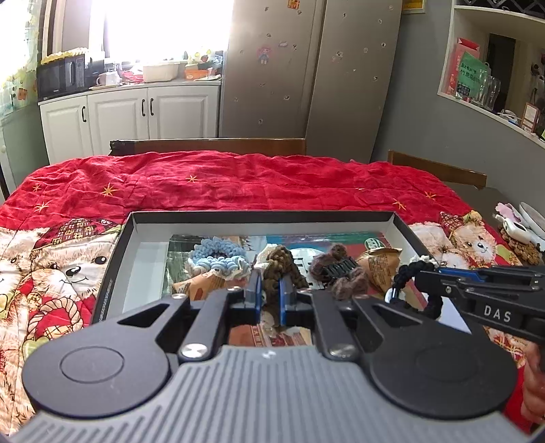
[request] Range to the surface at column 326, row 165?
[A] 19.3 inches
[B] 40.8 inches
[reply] A
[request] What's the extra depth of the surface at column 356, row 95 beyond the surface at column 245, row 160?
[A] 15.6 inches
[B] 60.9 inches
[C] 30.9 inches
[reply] C
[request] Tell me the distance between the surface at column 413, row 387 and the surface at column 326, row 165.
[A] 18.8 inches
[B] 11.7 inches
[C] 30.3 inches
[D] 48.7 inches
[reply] A
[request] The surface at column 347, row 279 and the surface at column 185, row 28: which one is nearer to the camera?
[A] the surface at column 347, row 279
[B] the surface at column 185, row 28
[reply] A
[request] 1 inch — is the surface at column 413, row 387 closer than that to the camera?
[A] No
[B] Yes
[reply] A
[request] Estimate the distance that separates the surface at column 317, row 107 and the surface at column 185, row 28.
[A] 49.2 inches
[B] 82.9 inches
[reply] A
